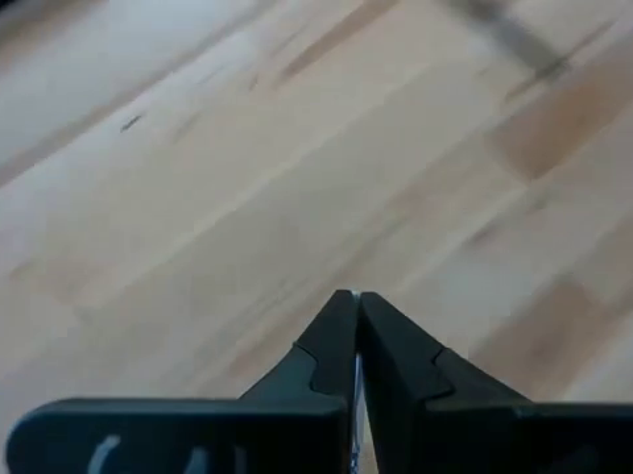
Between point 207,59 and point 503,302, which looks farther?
point 207,59

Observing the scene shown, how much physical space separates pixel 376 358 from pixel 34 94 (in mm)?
260

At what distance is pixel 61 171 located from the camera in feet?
0.774

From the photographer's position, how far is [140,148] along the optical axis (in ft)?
0.784

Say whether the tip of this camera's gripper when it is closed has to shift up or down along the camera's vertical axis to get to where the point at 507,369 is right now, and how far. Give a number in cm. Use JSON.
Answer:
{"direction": "down", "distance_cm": 4.7}

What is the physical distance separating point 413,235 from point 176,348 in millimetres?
136

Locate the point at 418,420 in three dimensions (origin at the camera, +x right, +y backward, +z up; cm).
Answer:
(1.5, -6.1, -2.7)

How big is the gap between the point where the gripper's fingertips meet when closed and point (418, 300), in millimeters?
121

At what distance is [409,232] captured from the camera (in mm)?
229

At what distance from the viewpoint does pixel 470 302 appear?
0.727 ft

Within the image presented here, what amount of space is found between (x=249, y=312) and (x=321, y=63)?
0.148 meters

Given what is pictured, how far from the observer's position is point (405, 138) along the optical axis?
241 millimetres

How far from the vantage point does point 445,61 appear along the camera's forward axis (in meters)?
0.252

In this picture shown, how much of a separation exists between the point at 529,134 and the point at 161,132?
0.685ft

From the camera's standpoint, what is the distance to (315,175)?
0.236 metres

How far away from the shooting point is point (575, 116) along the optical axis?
0.802ft

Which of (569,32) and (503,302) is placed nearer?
(503,302)

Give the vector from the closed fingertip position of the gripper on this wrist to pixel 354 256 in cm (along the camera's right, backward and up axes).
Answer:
(0.8, -11.7, 1.0)

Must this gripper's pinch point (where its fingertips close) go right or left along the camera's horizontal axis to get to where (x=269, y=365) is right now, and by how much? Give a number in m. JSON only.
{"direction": "left", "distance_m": 0.035}

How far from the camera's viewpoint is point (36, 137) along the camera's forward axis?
0.787ft

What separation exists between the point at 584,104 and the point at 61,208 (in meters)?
0.302

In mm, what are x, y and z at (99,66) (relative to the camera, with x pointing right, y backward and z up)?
(-126, -250, 99)

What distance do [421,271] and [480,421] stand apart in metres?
0.184

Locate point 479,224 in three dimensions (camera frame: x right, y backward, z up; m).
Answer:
(0.089, -0.230, 0.007)

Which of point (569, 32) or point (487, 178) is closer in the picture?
point (487, 178)
